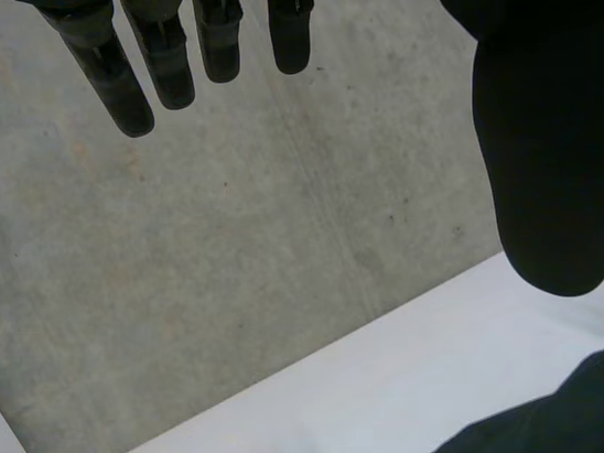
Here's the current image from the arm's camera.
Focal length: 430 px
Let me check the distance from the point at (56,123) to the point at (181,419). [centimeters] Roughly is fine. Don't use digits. Forty-eight centimetres
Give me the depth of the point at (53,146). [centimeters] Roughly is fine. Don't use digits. Sixty-one centimetres
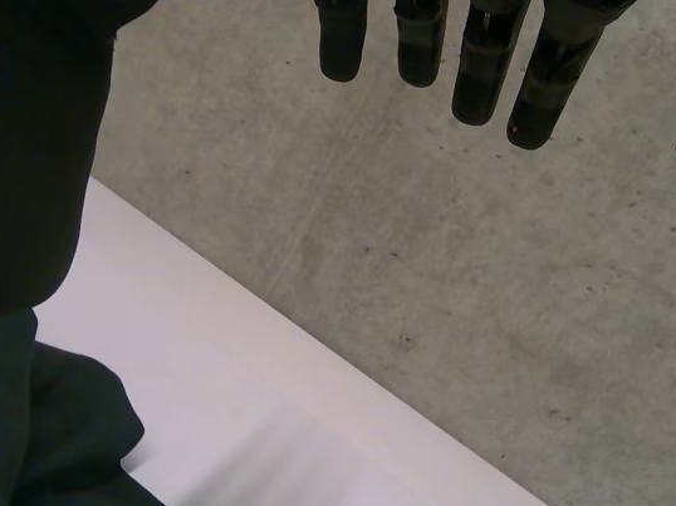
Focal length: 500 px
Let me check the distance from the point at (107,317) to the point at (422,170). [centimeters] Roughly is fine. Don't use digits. Forty-two centimetres
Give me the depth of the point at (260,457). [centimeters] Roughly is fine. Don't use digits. Forty-four centimetres
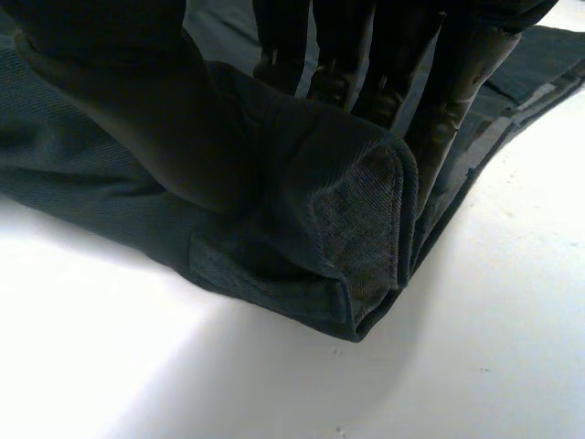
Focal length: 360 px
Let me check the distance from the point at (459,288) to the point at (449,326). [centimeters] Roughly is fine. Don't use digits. Two centimetres
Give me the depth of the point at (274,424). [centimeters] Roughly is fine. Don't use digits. Ten centimetres
